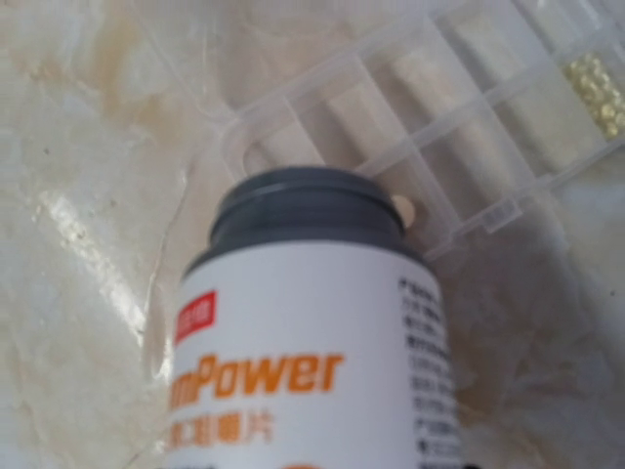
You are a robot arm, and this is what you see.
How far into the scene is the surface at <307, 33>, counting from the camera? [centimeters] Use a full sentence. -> From the viewpoint of this photo, the surface at <307, 33> is 16.9 cm away.
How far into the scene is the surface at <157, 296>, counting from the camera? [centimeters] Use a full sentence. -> From the viewpoint of this photo, the surface at <157, 296> is 16.9 cm away.
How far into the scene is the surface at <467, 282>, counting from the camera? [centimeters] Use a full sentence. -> From the viewpoint of this photo, the surface at <467, 282> is 15.3 cm away.
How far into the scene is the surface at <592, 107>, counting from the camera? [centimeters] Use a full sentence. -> From the viewpoint of this photo, the surface at <592, 107> is 15.1 cm away.
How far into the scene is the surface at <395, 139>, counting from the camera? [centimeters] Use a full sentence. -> From the viewpoint of this photo, the surface at <395, 139> is 16.1 cm away.
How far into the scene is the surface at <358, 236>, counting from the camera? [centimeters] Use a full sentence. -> From the viewpoint of this photo, the surface at <358, 236> is 8.0 cm away.
